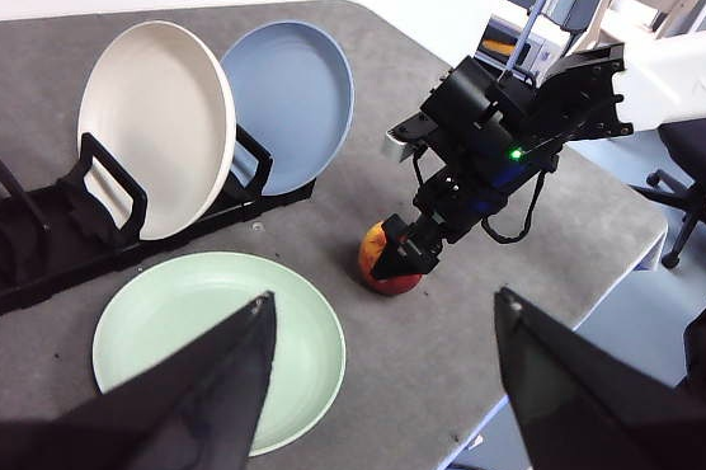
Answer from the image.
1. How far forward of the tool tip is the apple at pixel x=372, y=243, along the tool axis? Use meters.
0.410
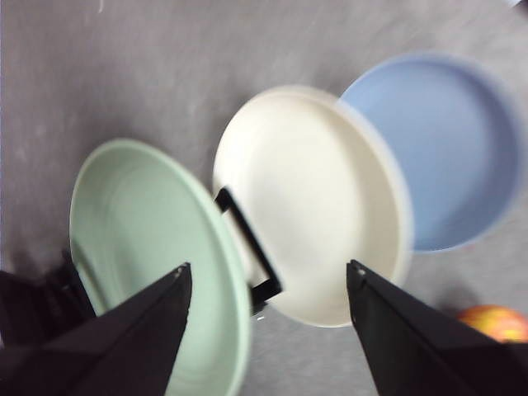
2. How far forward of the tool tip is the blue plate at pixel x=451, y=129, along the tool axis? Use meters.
0.251
